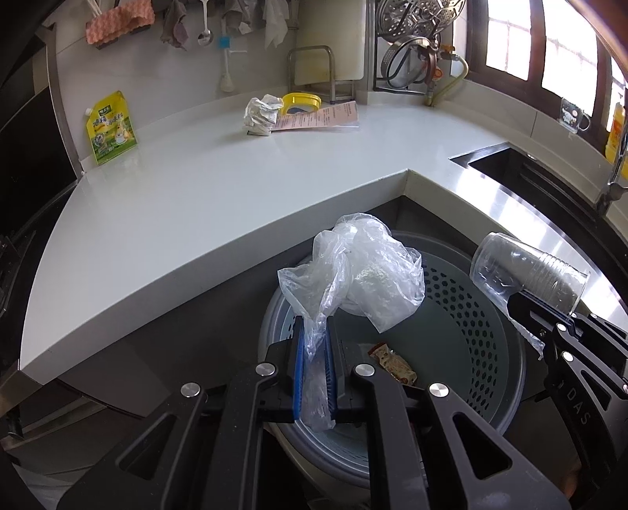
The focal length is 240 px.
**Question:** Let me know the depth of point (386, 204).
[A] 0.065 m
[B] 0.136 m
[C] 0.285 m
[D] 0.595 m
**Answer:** [C]

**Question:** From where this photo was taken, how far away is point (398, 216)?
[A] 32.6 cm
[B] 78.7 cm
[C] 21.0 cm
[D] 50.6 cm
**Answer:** [A]

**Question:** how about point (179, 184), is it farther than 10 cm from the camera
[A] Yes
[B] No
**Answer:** [A]

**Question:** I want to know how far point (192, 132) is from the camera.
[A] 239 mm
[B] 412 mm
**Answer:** [B]

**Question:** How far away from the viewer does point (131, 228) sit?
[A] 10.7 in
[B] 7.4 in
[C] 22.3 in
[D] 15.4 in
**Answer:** [B]

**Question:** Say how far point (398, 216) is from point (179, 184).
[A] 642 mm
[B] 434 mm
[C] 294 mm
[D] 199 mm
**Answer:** [C]

